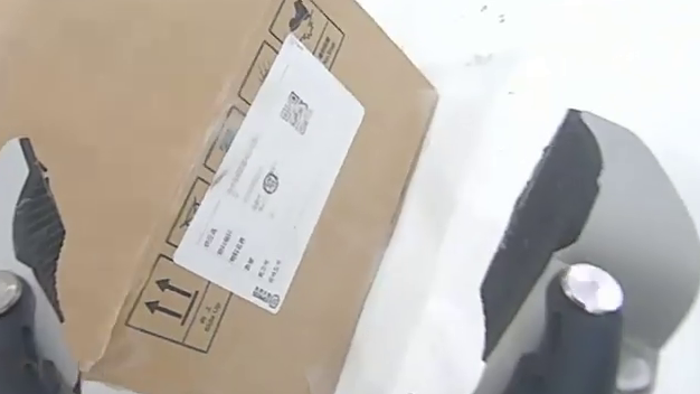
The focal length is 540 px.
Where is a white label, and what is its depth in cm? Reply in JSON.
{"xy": [259, 213], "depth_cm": 26.9}
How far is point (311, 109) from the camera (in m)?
0.29
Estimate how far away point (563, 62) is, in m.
0.32
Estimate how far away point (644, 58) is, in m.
0.29
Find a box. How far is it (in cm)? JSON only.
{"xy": [130, 16], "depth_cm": 23.5}
